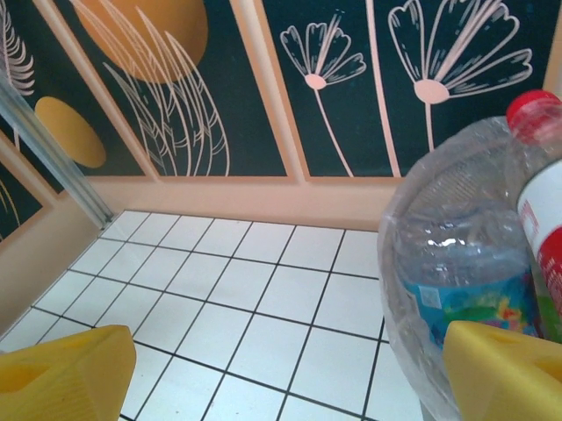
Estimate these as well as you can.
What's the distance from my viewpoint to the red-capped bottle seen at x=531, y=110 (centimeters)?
approx. 23 centimeters

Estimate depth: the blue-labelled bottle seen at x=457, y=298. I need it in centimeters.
approx. 19 centimeters

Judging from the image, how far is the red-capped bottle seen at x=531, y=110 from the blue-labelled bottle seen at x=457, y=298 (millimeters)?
approx. 145 millimeters

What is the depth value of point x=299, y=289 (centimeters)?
approx. 57 centimeters

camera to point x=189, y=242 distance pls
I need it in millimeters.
approx. 739 millimeters

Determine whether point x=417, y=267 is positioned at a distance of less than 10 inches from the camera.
yep

